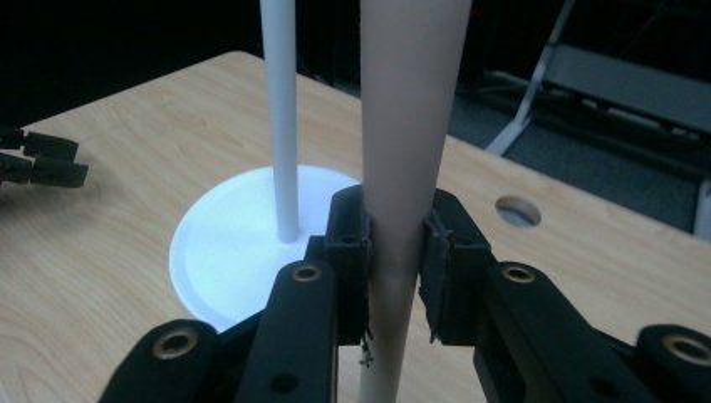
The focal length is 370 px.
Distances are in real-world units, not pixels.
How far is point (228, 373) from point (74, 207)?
0.401m

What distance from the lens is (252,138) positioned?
46.9 centimetres

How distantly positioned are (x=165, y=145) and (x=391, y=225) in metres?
0.443

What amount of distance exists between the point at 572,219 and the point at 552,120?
1.527 m

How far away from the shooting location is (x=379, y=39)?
0.201 ft

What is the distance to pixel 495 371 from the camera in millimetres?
69

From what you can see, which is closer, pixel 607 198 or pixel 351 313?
pixel 351 313

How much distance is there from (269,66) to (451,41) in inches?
7.18

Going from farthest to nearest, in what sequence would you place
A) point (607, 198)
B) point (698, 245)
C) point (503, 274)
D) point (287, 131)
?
point (607, 198)
point (698, 245)
point (287, 131)
point (503, 274)

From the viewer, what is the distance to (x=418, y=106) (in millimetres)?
66

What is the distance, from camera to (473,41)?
5.688 feet

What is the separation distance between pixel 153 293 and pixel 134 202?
122 mm

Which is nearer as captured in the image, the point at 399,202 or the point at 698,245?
the point at 399,202

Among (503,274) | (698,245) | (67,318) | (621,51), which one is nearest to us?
(503,274)

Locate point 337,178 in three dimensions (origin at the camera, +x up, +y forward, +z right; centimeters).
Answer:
(2.5, 40.6, -1.9)

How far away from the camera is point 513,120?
161.7cm

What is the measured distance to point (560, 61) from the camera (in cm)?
142.3

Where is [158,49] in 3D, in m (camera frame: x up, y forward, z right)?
(0.566, 1.354, -0.734)

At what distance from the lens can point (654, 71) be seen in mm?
1268

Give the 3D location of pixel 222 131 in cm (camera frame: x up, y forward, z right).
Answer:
(9.1, 47.7, -17.4)

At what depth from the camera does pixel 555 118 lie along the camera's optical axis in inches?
67.82

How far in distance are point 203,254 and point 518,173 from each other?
0.368 metres

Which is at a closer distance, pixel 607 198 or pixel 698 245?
pixel 698 245
